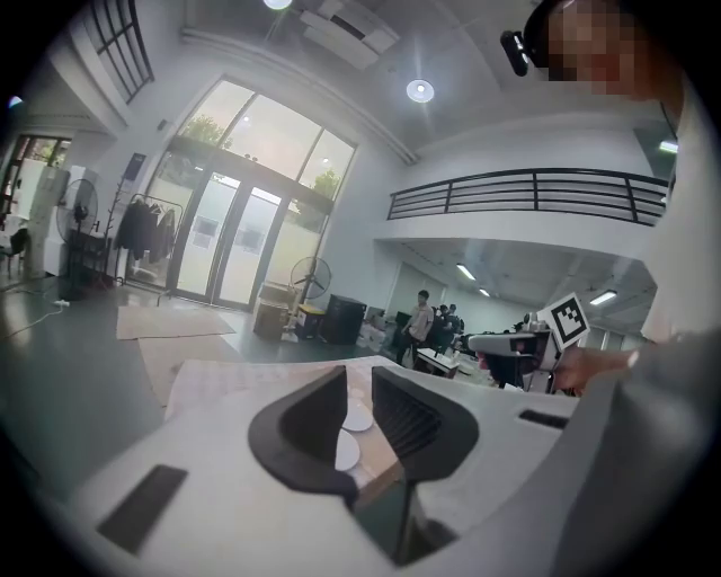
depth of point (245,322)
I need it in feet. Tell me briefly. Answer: Looks like 8.2 feet.
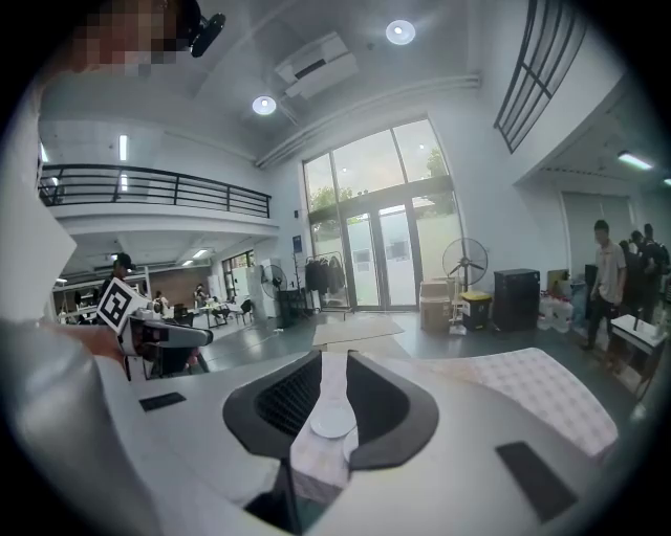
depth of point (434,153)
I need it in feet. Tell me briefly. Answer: Looks like 8.5 feet.
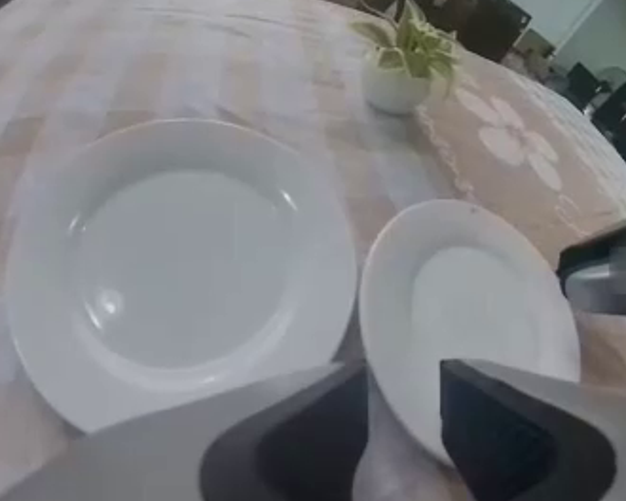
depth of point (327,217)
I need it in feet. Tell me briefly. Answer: Looks like 0.5 feet.
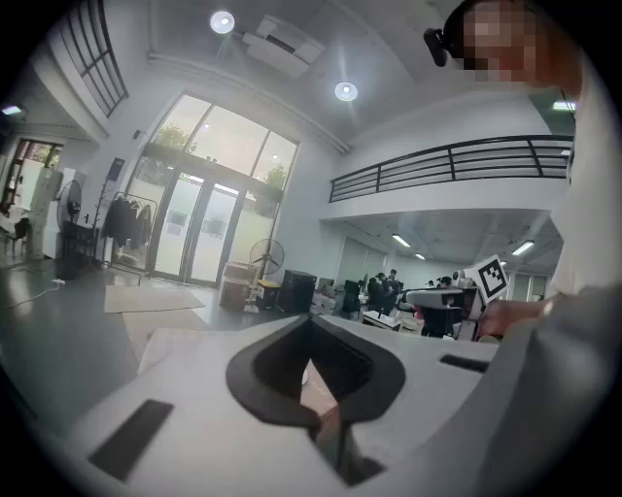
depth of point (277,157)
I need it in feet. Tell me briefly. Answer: Looks like 11.8 feet.
